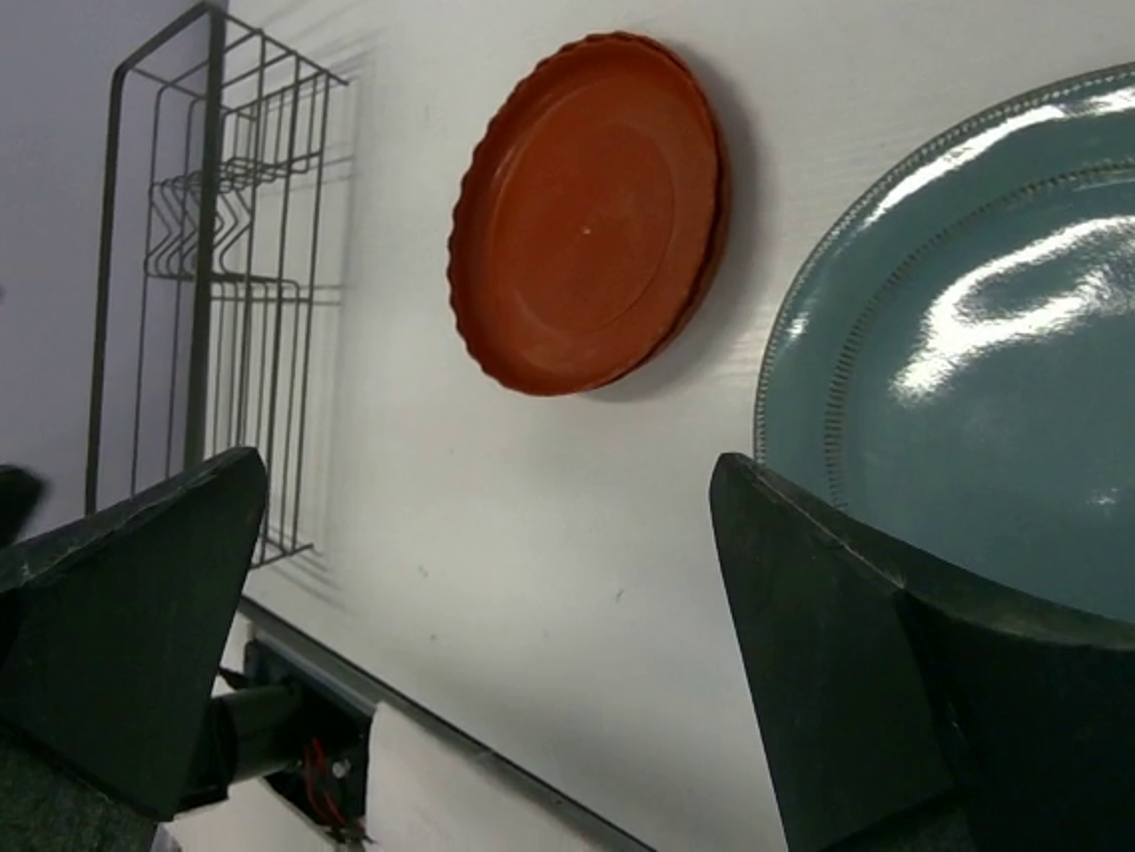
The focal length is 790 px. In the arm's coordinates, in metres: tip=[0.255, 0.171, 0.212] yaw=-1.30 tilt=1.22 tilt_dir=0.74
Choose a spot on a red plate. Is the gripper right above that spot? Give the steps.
Red plate: at (591, 208)
Where the gripper would land: (929, 465)
Error right in the picture ≈ -0.152 m
Error up in the picture ≈ 0.127 m
Picture right, in the arm's axes = (cos(yaw), sin(yaw)) = (cos(-1.30), sin(-1.30)) = (0.267, -0.964)
Picture up, in the arm's axes = (-sin(yaw), cos(yaw)) = (0.964, 0.267)
Move = error right × picture right + error up × picture up = -0.152 × (0.267, -0.964) + 0.127 × (0.964, 0.267) = (0.082, 0.180) m
Goal = tip + move = (0.255, 0.171) + (0.082, 0.180) = (0.337, 0.351) m
Distance to move = √(0.082² + 0.180²) = 0.198 m
Lined up (within 0.02 m)? 0.198 ≥ 0.02, so no
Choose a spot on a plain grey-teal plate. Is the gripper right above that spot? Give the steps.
Plain grey-teal plate: at (946, 384)
Where the gripper would land: (929, 465)
Error right in the picture ≈ 0.007 m
Error up in the picture ≈ 0.027 m
Picture right, in the arm's axes = (cos(yaw), sin(yaw)) = (cos(-1.30), sin(-1.30)) = (0.267, -0.964)
Picture up, in the arm's axes = (-sin(yaw), cos(yaw)) = (0.964, 0.267)
Move = error right × picture right + error up × picture up = 0.007 × (0.267, -0.964) + 0.027 × (0.964, 0.267) = (0.028, 0.000) m
Goal = tip + move = (0.255, 0.171) + (0.028, 0.000) = (0.283, 0.171) m
Distance to move = √(0.028² + 0.000²) = 0.028 m
Lined up (within 0.02 m)? 0.028 ≥ 0.02, so no
